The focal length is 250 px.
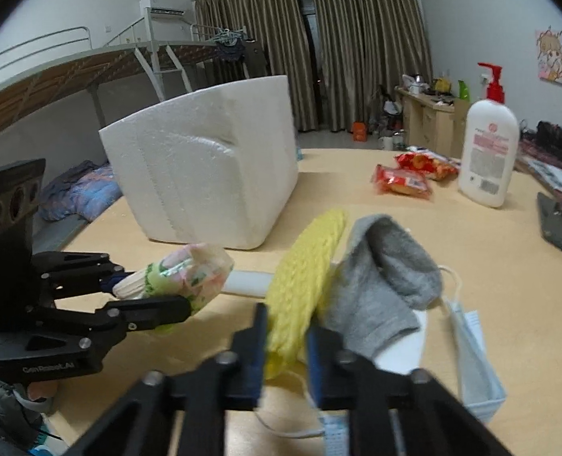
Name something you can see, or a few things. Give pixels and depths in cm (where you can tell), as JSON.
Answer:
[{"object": "grey sock", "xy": [381, 287], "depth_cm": 15.9}, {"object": "lotion bottle", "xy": [487, 151]}]

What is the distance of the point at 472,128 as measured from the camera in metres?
0.23

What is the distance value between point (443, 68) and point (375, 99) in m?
1.08

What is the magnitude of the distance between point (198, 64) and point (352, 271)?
424.7 centimetres

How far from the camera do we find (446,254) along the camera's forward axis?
0.653 ft

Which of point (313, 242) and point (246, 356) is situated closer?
point (246, 356)

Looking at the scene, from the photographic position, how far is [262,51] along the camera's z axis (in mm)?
2855

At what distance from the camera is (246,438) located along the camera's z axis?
10.3 cm

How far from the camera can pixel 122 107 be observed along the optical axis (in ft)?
6.84

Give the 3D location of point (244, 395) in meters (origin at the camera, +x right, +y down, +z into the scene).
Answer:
(-0.011, 0.051, 0.062)

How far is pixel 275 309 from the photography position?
0.368ft

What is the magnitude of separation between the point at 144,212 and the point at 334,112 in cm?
349.7

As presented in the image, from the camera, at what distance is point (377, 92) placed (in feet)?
9.13

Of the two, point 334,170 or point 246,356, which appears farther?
point 334,170

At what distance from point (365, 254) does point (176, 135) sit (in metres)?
0.18

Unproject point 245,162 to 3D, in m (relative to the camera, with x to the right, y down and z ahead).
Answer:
(-0.030, -0.055, 0.198)

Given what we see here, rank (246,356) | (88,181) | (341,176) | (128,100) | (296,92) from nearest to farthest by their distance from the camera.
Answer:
(246,356) < (341,176) < (88,181) < (128,100) < (296,92)

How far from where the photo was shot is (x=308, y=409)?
4.54 inches
